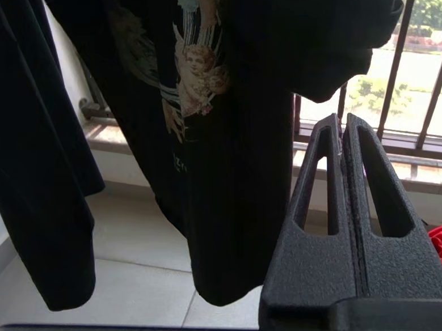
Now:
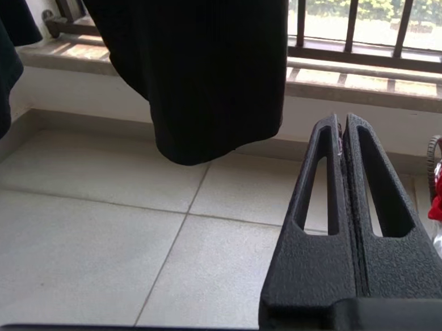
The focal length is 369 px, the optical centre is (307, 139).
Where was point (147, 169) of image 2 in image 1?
[167, 230]
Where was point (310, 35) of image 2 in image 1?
[305, 120]
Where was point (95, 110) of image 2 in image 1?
[121, 178]
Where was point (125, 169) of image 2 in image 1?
[148, 231]
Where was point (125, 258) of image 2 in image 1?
[152, 315]
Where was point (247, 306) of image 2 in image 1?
out of view
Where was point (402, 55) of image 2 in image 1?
[382, 141]
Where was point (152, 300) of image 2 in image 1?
out of view
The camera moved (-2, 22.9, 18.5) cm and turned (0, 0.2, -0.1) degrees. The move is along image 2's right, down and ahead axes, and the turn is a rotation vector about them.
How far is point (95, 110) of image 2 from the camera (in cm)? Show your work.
In image 1: (121, 178)
Lens distortion: small
With the camera's turn undone = (121, 178) rotated by (0, -0.2, 0.1) degrees = (119, 178)
Disparity in y = 178 - 110 = 68 px
Pixels from centre = 178 - 139 = 39 px
Depth = (focal length * move down - pixels from centre * move ahead) / disparity = (369 * 22.9 - 39 * 18.5) / 68 = (8450.1 - 721.5) / 68 = 7728.6 / 68 = 113.7 cm
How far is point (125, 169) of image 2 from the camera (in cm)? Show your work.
In image 1: (148, 231)
Lens distortion: small
With the camera's turn undone = (148, 231) rotated by (0, -0.2, 0.1) degrees = (146, 231)
Disparity in y = 231 - 169 = 62 px
Pixels from centre = 231 - 139 = 92 px
Depth = (focal length * move down - pixels from centre * move ahead) / disparity = (369 * 22.9 - 92 * 18.5) / 62 = (8450.1 - 1702) / 62 = 6748.1 / 62 = 108.8 cm
